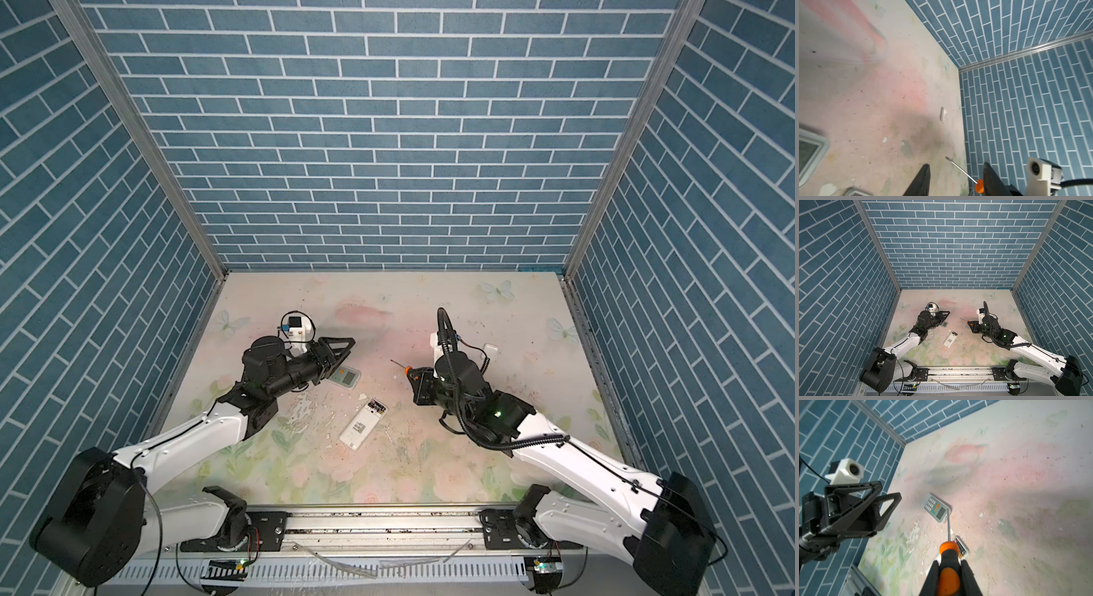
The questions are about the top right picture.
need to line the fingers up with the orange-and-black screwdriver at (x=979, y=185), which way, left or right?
Right

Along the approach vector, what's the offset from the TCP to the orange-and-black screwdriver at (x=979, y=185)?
0.046 metres

